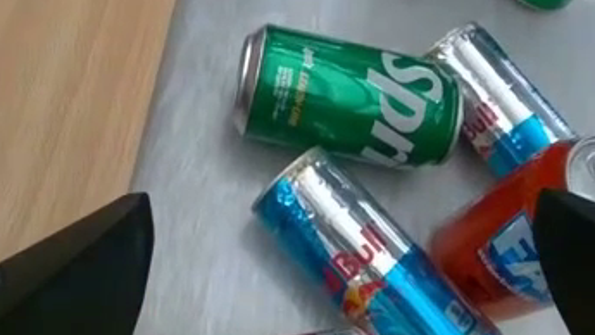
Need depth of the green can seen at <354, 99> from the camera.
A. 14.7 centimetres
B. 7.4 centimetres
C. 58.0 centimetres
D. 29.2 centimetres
D. 29.2 centimetres
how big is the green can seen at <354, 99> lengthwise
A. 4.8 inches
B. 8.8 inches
A. 4.8 inches
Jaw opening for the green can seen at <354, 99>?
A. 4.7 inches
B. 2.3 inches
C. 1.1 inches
B. 2.3 inches
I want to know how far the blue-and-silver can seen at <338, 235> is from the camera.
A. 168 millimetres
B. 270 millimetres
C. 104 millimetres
B. 270 millimetres
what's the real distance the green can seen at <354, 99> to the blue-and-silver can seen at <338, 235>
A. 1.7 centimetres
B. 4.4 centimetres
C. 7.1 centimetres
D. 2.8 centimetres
C. 7.1 centimetres
